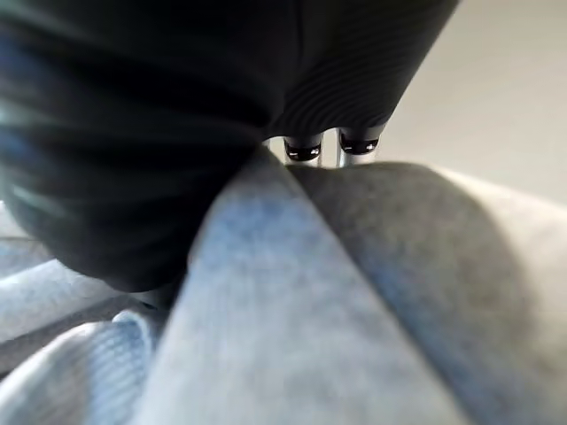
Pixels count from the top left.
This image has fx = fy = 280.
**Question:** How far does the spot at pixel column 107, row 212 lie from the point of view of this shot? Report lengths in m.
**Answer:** Approximately 0.070 m

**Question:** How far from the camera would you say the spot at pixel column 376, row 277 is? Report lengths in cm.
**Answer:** Approximately 6.8 cm

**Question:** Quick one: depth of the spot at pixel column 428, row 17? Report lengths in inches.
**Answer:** Approximately 2.5 in

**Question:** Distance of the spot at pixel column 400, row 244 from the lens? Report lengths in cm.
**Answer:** Approximately 7.4 cm

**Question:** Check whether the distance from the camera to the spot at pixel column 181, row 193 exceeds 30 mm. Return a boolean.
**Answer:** True

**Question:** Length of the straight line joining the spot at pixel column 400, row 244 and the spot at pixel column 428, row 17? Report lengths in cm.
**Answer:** Approximately 5.4 cm

